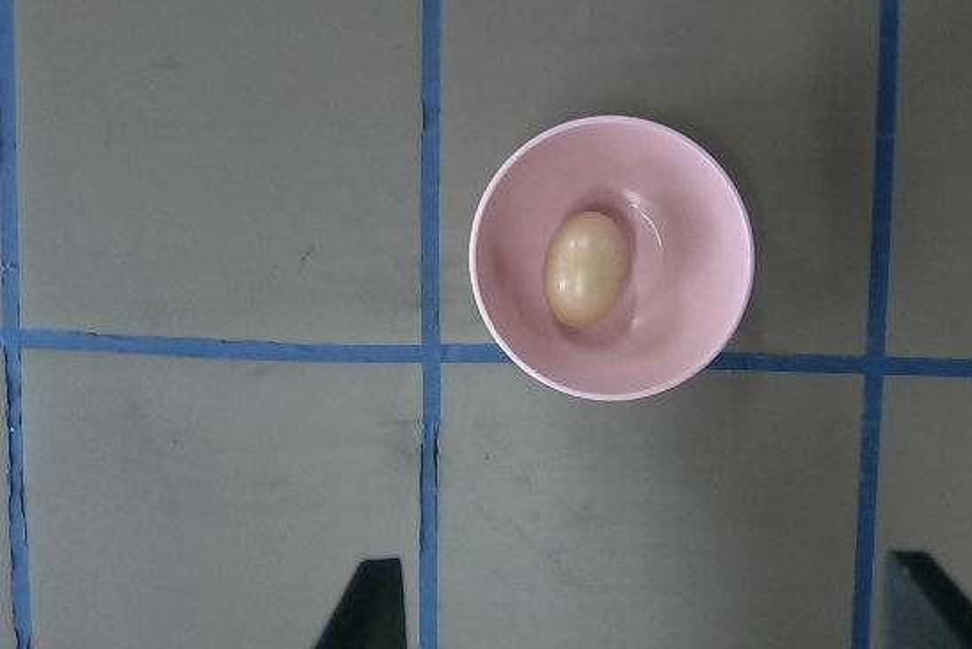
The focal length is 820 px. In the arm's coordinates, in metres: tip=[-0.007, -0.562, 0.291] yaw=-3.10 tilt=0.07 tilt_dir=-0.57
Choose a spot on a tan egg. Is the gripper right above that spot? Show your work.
Tan egg: pixel (587, 260)
Spot straight below the gripper: (629, 365)
Error right in the picture ≈ -0.021 m
Error up in the picture ≈ 0.052 m
Picture right, in the arm's axes = (cos(yaw), sin(yaw)) = (cos(-3.10), sin(-3.10)) = (-0.999, -0.042)
Picture up, in the arm's axes = (-sin(yaw), cos(yaw)) = (0.042, -0.999)
Move = error right × picture right + error up × picture up = -0.021 × (-0.999, -0.042) + 0.052 × (0.042, -0.999) = (0.023, -0.051) m
New position = tip + move = (-0.007, -0.562) + (0.023, -0.051) = (0.016, -0.613) m
Distance to move = √(0.023² + (-0.051)²) = 0.056 m
Lined up (within 0.02 m)? 0.056 ≥ 0.02, so no
